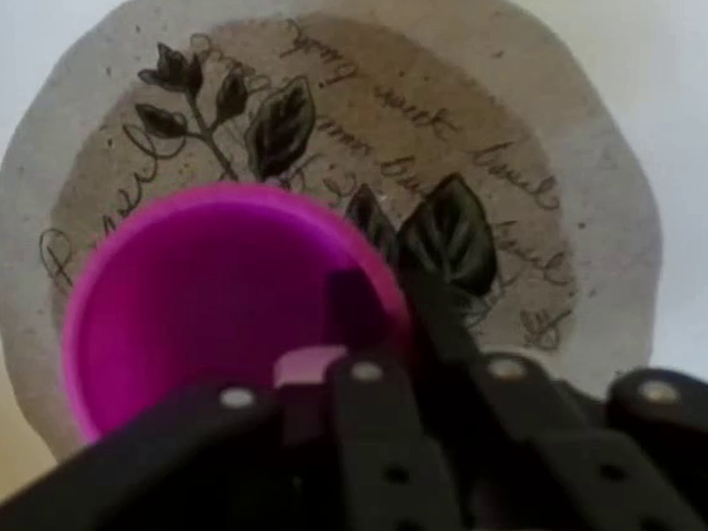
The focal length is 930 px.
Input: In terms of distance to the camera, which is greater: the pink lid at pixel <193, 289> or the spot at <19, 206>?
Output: The spot at <19, 206>
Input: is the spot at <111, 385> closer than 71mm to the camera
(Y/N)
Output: N
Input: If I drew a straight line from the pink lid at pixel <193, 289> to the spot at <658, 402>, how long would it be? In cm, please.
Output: 8.8cm
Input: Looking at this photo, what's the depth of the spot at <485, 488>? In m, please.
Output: 0.128m
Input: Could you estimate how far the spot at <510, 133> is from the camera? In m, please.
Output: 0.201m
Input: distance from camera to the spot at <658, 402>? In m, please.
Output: 0.126m
